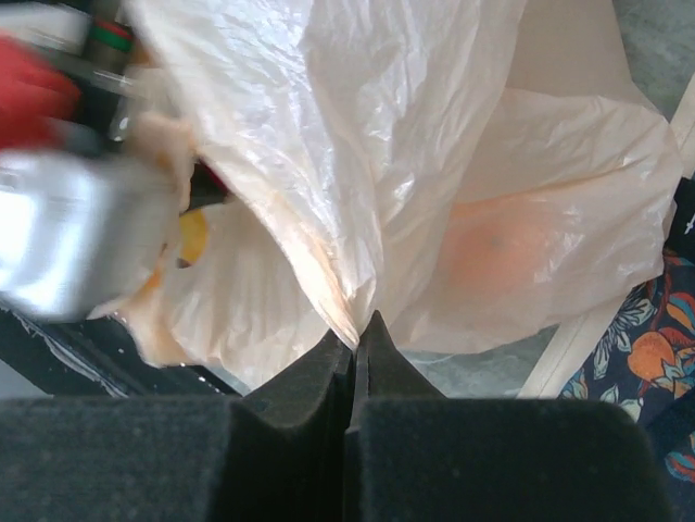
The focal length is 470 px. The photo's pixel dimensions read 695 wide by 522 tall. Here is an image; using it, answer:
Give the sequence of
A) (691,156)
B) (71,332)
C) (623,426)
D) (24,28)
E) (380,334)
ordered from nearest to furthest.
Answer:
(623,426), (380,334), (24,28), (691,156), (71,332)

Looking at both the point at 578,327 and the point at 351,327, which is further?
the point at 578,327

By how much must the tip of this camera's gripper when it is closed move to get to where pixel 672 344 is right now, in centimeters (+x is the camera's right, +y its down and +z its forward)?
(16.1, 2.4, 7.8)

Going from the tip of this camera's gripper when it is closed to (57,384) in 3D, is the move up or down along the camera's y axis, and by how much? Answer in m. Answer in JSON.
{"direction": "down", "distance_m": 0.094}

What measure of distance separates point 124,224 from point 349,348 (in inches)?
2.40

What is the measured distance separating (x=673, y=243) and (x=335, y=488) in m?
0.258

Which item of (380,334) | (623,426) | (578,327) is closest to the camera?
(623,426)

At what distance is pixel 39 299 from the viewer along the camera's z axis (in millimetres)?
112

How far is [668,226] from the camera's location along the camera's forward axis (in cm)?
24.9

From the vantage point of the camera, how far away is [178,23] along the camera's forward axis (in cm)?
14.0

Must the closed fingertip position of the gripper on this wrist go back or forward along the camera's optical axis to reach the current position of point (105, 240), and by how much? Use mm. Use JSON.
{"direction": "back", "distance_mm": 38}

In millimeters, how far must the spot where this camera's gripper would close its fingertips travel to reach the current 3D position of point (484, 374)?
224

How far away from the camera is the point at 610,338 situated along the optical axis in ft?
0.910

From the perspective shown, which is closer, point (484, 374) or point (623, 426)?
point (623, 426)

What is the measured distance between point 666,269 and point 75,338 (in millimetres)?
458

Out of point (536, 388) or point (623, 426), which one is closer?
point (623, 426)

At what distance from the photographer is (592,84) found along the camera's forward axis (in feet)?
0.895

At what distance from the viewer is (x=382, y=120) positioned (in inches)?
5.42

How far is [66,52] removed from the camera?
146 mm

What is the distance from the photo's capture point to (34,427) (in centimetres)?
3.4

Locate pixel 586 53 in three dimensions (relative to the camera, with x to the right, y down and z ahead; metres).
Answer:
(0.145, -0.125, 0.273)

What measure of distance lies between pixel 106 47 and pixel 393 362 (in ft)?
0.427

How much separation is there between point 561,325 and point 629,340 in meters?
0.054

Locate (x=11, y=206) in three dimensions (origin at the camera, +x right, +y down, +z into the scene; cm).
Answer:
(-7.2, -1.2, 10.6)

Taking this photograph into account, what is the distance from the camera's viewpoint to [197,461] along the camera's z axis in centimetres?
3.1

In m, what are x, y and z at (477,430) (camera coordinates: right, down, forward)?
(0.009, 0.011, 0.031)

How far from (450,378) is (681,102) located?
9.22 inches
